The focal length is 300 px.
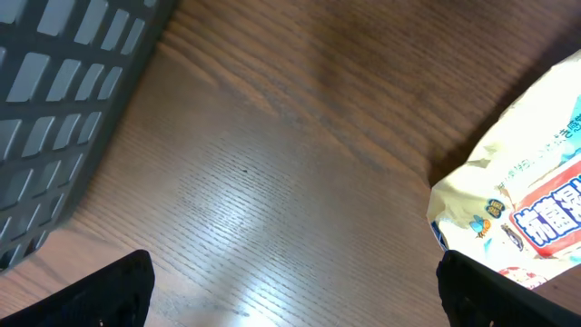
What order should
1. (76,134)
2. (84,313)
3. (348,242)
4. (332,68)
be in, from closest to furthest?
(84,313) < (76,134) < (332,68) < (348,242)

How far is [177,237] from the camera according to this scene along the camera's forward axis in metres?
0.277

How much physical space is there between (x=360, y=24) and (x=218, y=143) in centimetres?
15.5

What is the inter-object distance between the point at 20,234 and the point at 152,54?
0.545 ft

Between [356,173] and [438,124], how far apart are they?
7.9 cm

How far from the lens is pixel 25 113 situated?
0.480 feet

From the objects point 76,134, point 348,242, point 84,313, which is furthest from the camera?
point 348,242

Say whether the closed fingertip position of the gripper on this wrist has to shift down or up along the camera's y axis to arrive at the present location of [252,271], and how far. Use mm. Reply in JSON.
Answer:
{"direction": "down", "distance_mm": 67}

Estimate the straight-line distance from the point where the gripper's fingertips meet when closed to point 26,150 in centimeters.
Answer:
16.6

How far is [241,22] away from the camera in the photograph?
243 mm

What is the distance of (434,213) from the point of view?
0.223 m

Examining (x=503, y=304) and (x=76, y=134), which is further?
(x=76, y=134)

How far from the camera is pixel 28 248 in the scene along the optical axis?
0.749ft

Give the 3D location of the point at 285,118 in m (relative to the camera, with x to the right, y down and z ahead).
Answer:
(-0.006, -0.039, 0.253)

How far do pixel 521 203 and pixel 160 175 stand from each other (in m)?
0.298

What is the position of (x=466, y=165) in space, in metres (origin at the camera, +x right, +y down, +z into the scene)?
(0.132, 0.001, 0.223)

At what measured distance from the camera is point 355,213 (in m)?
0.262

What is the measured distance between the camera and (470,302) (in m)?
0.079

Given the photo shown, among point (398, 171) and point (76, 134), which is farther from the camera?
point (398, 171)

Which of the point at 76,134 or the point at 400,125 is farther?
the point at 400,125

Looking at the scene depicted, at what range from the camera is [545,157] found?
0.209 m

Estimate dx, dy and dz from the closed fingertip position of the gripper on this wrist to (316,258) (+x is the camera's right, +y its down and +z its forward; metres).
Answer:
(0.023, 0.053, 0.176)

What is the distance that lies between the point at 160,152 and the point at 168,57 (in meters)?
0.083

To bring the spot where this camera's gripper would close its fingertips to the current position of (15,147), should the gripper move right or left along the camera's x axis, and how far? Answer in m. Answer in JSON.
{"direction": "left", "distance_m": 0.144}

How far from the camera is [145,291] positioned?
9.2cm

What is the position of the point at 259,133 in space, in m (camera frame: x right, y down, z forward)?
(-0.029, -0.027, 0.257)

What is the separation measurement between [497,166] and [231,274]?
9.57 inches
